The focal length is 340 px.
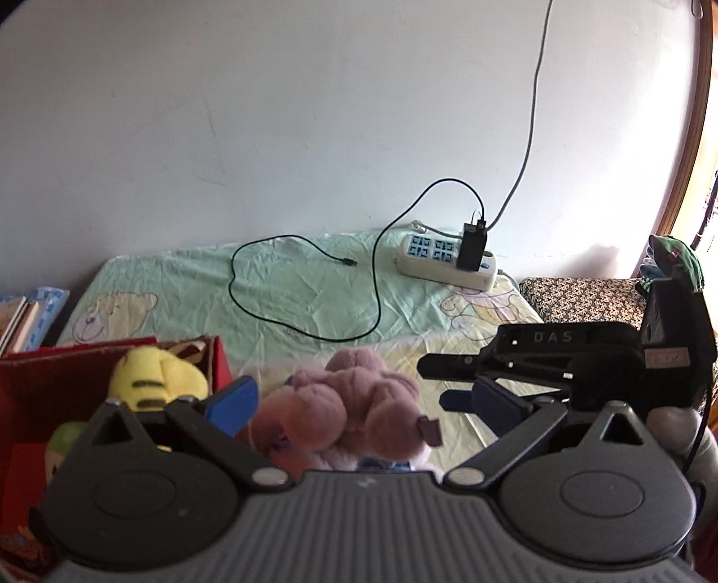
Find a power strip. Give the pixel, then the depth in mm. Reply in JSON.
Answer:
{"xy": [449, 260], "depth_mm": 516}

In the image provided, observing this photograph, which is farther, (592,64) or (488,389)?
(592,64)

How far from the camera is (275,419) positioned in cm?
24.2

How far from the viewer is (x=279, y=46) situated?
39.5 centimetres

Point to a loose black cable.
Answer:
[348, 262]

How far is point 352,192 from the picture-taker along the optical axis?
0.587m

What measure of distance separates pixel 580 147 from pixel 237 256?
2.634ft

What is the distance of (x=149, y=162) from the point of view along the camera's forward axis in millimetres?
443

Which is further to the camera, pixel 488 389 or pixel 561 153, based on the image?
pixel 561 153

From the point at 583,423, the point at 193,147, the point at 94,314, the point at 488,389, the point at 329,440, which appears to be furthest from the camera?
the point at 193,147

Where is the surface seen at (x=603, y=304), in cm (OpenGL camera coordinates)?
(62.4, -1.7, -73.1)

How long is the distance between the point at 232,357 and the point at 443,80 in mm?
555

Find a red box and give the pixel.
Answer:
[54, 386]

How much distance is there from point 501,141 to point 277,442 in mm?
655

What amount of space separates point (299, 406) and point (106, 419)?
118 millimetres

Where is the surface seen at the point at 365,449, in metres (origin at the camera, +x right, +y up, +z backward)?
(-0.003, -0.116, -0.236)

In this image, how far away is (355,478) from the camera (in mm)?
61

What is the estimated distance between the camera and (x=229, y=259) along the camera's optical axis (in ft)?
1.744

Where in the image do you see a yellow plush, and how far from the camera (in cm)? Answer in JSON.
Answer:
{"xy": [157, 377], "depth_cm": 15.0}

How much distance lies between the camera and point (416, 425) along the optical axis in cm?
18.1

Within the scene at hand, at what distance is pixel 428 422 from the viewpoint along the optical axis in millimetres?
178
